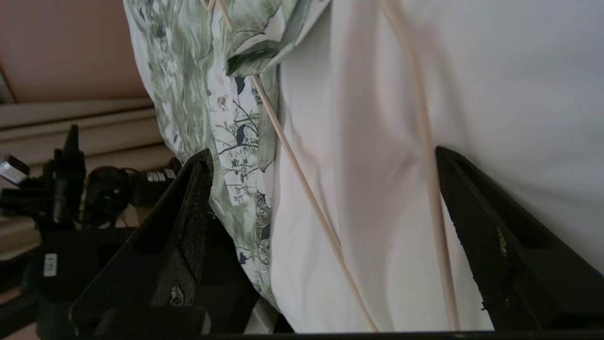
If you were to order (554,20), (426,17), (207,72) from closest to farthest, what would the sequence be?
1. (554,20)
2. (426,17)
3. (207,72)

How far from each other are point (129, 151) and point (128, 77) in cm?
37.0

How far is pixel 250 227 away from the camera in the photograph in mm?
285

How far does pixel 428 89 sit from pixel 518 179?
1.51 inches

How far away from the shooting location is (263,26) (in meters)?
0.169

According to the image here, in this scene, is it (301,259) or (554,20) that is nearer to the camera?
(554,20)

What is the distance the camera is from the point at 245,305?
1.486 feet

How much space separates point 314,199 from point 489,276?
11.2 centimetres

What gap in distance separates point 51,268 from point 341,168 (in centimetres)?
39.7

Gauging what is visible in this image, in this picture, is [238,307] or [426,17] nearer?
[426,17]

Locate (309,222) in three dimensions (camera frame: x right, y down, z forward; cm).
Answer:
(0.4, 3.3, 19.9)

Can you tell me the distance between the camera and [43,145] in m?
1.323

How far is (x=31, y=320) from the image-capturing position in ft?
1.089

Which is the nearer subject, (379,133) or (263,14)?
(379,133)

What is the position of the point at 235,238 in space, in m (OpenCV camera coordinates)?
(-0.083, 0.081, 0.371)

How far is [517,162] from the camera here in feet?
0.267

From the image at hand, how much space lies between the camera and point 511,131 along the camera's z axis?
8.1cm

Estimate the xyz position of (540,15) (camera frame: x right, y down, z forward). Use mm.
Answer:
(56, -37, 70)

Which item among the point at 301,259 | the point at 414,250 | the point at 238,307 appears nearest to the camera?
the point at 414,250

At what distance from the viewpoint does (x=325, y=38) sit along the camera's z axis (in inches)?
5.50

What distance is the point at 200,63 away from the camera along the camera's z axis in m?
0.311

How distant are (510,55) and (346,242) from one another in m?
0.112

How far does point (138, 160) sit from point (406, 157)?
5.593 feet
